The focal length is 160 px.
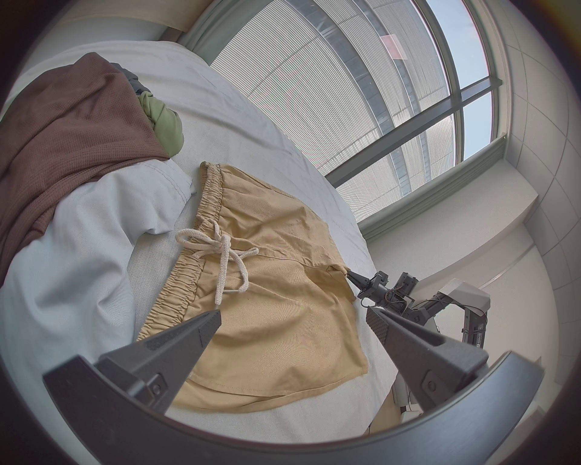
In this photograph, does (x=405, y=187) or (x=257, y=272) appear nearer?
(x=257, y=272)

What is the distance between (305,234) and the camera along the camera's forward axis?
0.402 meters

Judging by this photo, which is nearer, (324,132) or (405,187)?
(324,132)

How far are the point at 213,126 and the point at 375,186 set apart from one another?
1.582 m

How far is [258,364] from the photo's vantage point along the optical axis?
14.8 cm

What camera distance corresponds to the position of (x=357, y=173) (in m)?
1.306

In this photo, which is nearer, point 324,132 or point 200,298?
point 200,298

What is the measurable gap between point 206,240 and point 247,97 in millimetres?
1133

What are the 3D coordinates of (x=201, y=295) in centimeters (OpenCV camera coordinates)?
(-8.8, 6.1, 13.5)

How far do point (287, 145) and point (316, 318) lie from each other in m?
0.844

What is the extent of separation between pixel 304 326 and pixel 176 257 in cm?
22.2

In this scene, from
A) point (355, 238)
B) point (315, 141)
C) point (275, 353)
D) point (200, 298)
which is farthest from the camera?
point (315, 141)

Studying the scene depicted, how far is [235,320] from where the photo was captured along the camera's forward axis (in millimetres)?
149

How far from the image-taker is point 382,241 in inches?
70.78

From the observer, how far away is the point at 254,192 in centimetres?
27.4

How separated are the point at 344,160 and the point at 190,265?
1464 mm

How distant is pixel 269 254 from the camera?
0.825ft

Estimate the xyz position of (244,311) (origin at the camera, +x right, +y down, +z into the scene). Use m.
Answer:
(-0.053, 0.090, 0.166)

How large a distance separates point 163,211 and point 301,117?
1.184m

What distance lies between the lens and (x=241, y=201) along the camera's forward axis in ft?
0.751

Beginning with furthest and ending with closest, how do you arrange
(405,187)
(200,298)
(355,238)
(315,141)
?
(405,187) > (315,141) > (355,238) > (200,298)

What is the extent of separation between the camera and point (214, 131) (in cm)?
30.7

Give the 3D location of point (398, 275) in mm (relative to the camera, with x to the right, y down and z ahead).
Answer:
(1257, 487, 1576)
